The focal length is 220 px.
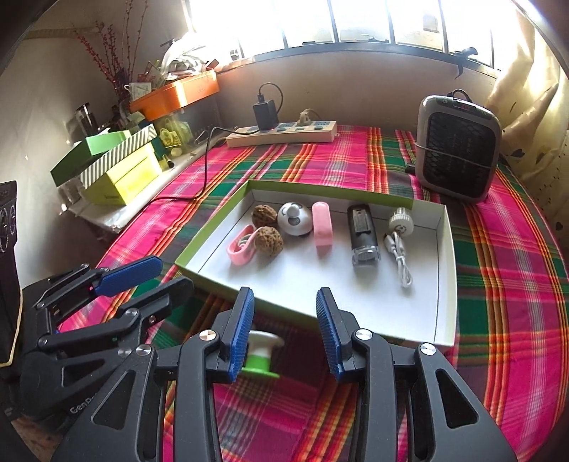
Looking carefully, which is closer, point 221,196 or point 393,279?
point 393,279

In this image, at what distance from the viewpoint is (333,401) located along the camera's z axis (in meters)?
0.12

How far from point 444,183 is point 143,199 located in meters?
0.55

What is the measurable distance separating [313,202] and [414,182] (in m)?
0.16

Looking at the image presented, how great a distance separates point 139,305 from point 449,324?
20.0cm

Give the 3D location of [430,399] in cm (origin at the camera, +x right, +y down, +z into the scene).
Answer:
(4.5, 4.9, 4.1)

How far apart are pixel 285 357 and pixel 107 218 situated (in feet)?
1.66

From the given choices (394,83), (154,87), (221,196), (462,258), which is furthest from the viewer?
(154,87)

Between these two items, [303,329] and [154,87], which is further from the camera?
[154,87]

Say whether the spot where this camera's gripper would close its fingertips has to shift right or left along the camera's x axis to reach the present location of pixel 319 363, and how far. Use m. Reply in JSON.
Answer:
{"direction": "right", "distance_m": 0.026}

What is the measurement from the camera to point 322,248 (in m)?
0.22

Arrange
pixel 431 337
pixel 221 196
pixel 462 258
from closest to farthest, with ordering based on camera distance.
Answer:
1. pixel 431 337
2. pixel 462 258
3. pixel 221 196

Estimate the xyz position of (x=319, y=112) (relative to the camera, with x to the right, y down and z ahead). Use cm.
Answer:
(9.9, -33.7, 51.1)

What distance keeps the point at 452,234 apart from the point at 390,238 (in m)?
0.09

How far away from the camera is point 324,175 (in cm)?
31.5

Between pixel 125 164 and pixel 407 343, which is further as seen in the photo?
pixel 125 164

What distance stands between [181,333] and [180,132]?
543 millimetres

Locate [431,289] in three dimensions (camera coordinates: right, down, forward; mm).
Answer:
(133, 45, 159)

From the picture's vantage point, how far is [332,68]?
412 millimetres

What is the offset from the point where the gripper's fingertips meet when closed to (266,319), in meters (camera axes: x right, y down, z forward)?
(-0.015, 0.032, 0.049)

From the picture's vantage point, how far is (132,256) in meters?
0.28

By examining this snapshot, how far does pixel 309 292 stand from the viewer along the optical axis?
187 millimetres

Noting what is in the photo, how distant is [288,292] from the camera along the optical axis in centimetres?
19.1

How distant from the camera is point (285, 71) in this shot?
460mm

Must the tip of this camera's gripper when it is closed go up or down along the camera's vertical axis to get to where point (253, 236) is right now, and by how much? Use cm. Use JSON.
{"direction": "up", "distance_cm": 3.9}

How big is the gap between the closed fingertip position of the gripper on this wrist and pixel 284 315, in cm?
3.2

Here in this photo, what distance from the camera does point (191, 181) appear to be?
39.5 cm
